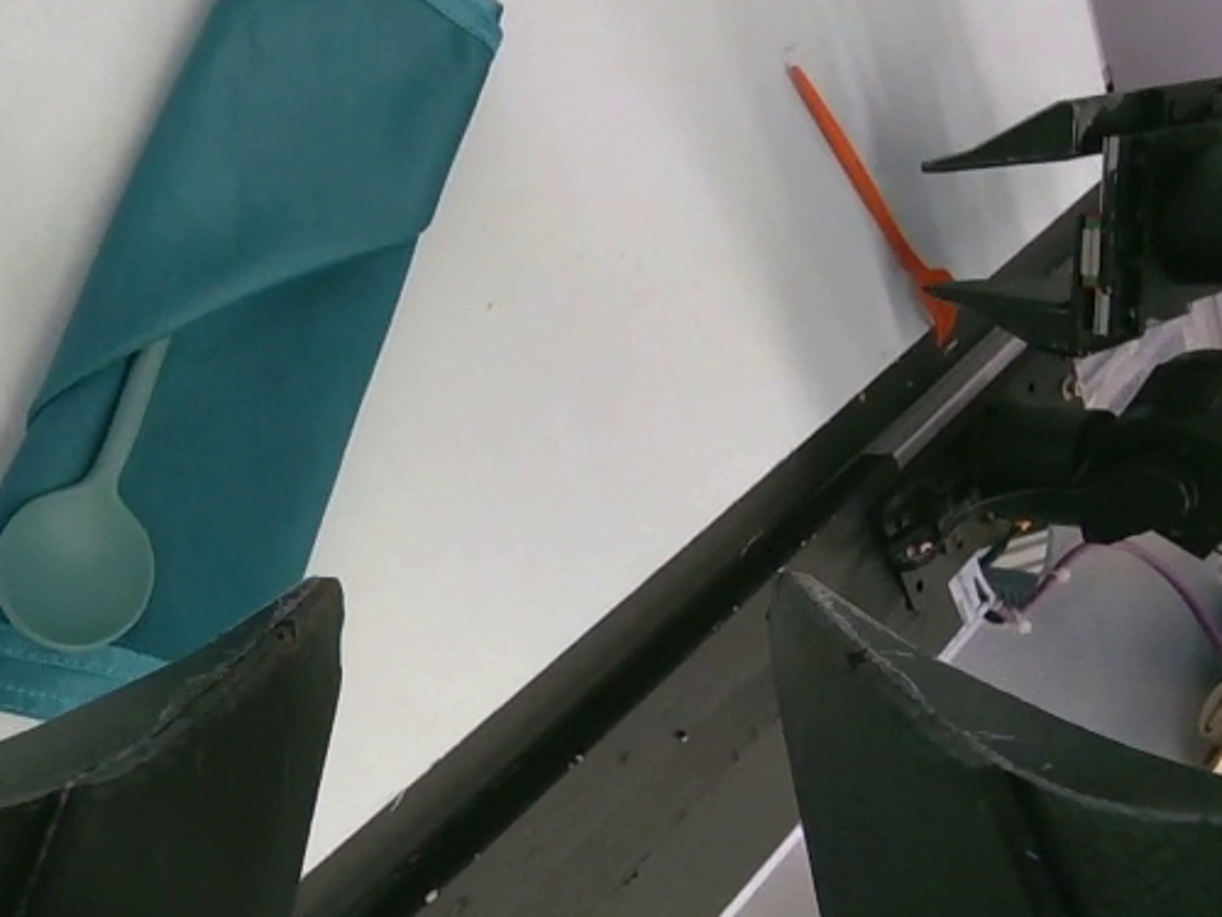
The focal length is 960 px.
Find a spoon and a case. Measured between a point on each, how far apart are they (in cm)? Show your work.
Spoon: at (81, 563), depth ≈ 26.1 cm
Case: at (267, 284), depth ≈ 28.1 cm
Difference across the image ≈ 9.2 cm
Depth difference = 28.1 - 26.1 = 2.0 cm
Distance = √(difference across the image² + depth difference²) = √(9.2² + 2.0²) = 9.4 cm
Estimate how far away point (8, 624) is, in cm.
25.0
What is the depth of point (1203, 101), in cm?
40.0
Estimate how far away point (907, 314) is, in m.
0.497
